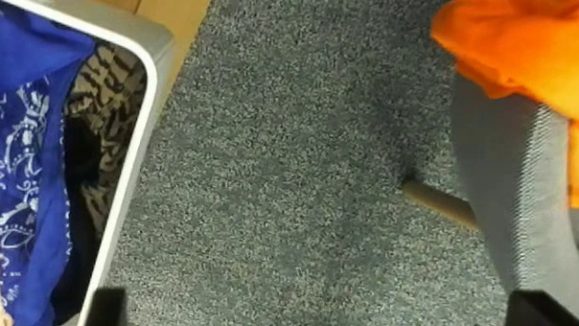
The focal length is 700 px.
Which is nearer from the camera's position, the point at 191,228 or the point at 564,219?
the point at 564,219

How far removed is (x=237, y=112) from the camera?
124.3 cm

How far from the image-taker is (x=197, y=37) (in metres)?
1.211

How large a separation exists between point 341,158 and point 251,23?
0.923 ft

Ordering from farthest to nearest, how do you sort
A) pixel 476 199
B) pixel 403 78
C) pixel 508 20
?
pixel 403 78
pixel 476 199
pixel 508 20

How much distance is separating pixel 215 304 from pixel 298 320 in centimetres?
16.2

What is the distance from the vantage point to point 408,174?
4.182 ft

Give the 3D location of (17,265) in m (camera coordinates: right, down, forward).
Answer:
(-0.208, 0.078, 0.514)

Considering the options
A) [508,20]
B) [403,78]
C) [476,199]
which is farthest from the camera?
[403,78]

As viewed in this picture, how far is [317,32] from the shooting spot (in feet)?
3.970

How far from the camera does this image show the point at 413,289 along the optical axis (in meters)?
1.329

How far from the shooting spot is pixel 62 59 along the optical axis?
1.551 ft

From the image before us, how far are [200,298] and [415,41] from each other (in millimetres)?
598

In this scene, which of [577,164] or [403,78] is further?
[403,78]

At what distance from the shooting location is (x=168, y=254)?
4.271ft

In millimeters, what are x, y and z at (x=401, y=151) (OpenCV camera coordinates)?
(188, -19, 1262)

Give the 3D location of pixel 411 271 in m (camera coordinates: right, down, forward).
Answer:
(0.219, 0.201, 1.320)

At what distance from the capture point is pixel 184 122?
124.6cm

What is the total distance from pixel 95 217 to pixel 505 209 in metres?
0.292

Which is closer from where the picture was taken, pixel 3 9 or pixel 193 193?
pixel 3 9

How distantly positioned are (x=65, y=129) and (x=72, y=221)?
7.0cm

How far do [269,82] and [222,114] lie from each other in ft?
0.322

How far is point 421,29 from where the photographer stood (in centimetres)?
121.1
